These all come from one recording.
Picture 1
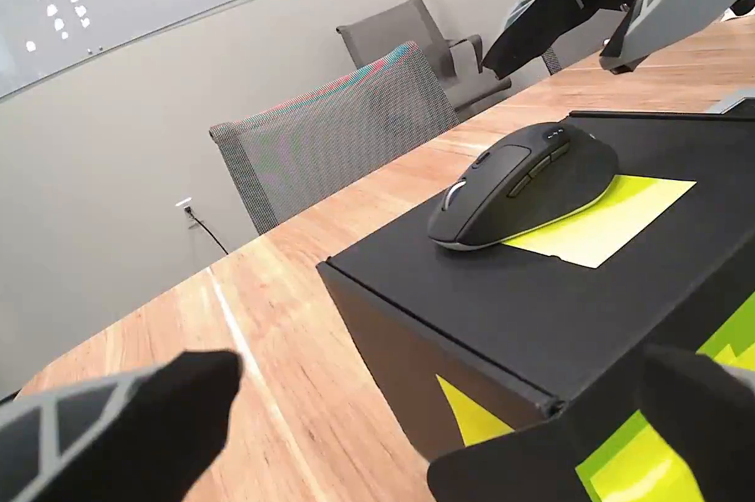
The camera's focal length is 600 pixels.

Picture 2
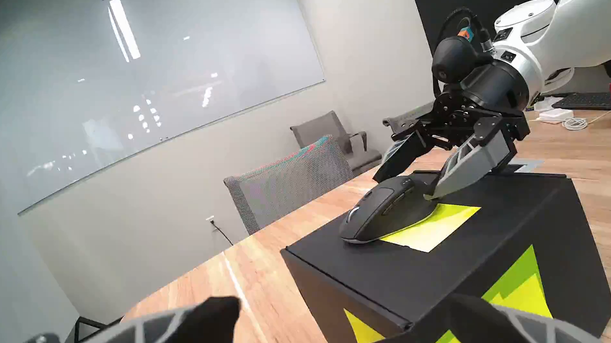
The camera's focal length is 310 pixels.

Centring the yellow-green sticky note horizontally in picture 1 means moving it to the left.
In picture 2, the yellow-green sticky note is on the right.
